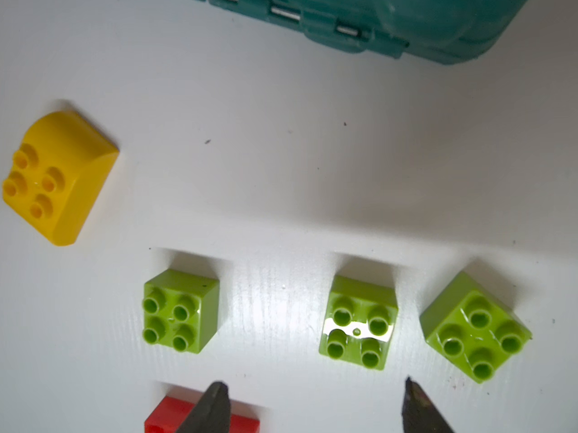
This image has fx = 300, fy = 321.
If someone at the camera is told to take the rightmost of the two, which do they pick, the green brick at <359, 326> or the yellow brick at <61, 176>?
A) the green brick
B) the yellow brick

A

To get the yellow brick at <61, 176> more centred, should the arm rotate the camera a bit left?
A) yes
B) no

A

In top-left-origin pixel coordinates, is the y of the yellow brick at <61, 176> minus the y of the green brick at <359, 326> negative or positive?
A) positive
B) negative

B

